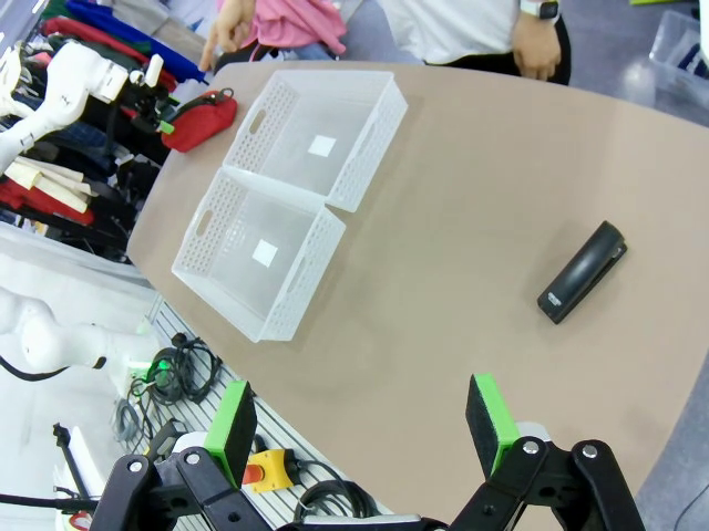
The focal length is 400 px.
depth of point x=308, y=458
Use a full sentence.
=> Seen from the camera, point x=308, y=458 lies at a depth of 677 mm.
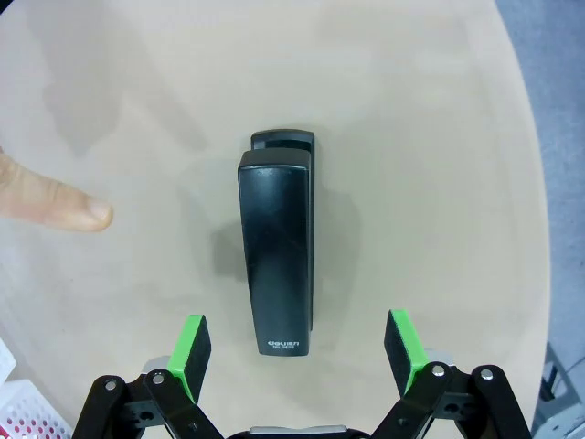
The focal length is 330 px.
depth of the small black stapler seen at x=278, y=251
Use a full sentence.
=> Seen from the camera, the small black stapler seen at x=278, y=251 lies at a depth of 137 mm.
